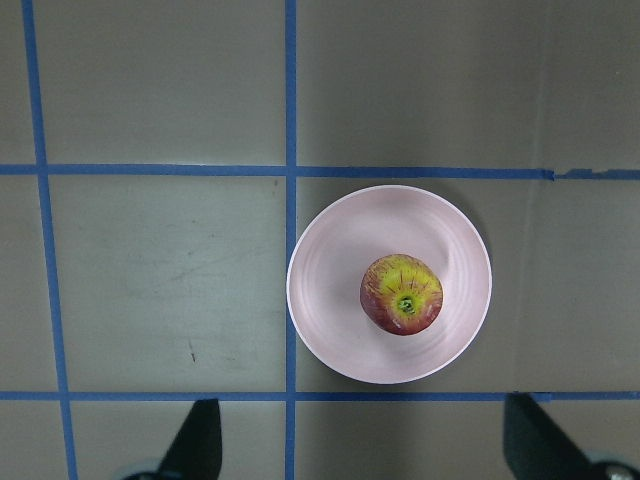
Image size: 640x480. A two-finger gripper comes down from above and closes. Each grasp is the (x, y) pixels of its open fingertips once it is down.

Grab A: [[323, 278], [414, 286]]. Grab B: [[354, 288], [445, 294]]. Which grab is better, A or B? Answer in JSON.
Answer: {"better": "B", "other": "finger_hits_object"}

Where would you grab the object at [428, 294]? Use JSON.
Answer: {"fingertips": [[356, 315], [441, 266]]}

